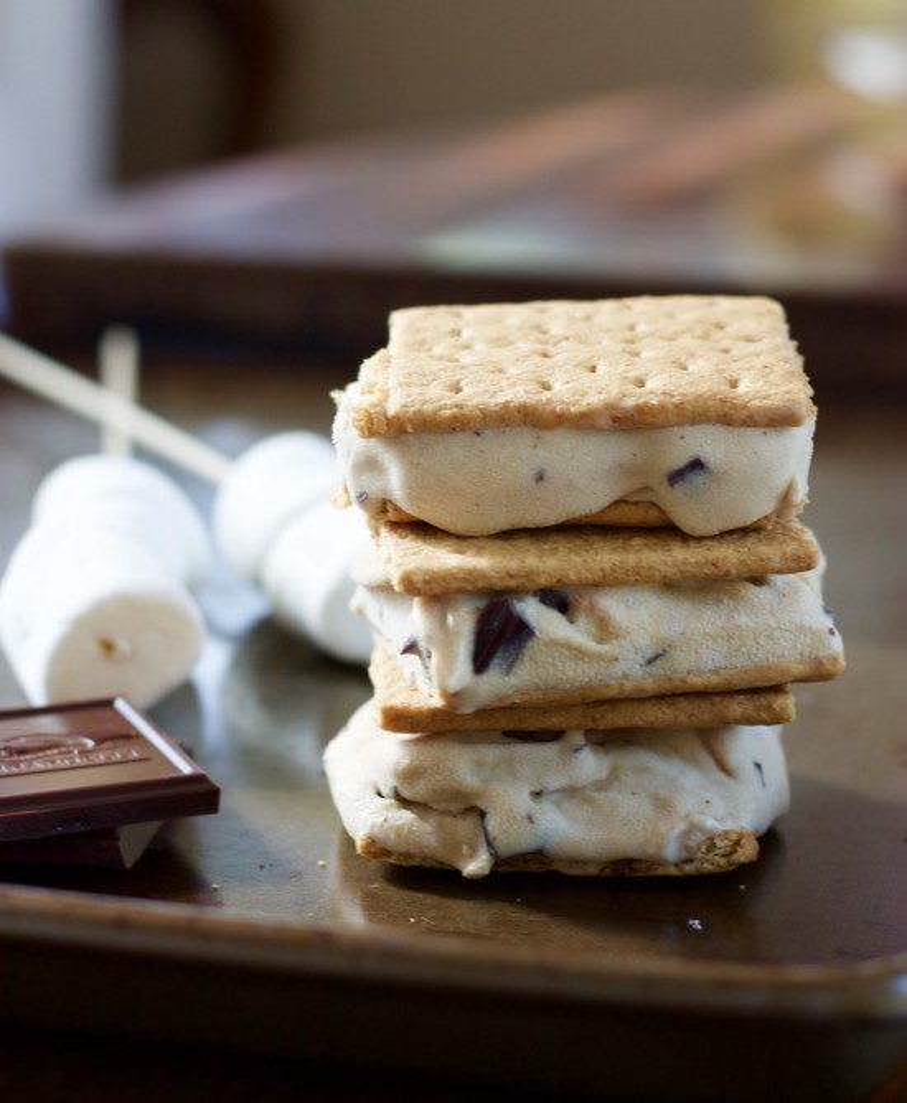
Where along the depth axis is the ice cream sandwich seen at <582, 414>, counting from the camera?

Relative to the camera, the ice cream sandwich seen at <582, 414> sits at a depth of 35.4 cm.

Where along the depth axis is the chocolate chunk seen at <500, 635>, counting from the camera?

Relative to the camera, the chocolate chunk seen at <500, 635> sits at a depth of 35.7 cm.

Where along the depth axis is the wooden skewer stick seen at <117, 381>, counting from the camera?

Relative to the camera, the wooden skewer stick seen at <117, 381> sits at a depth of 60.7 cm.

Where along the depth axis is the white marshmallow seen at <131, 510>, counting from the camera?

Relative to the camera, the white marshmallow seen at <131, 510> sits at a depth of 45.5 cm.

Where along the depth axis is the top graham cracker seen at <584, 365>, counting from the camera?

Relative to the camera, the top graham cracker seen at <584, 365> sits at a depth of 37.0 cm.

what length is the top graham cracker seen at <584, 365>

Physically, the top graham cracker seen at <584, 365> is about 6.0 cm in length.

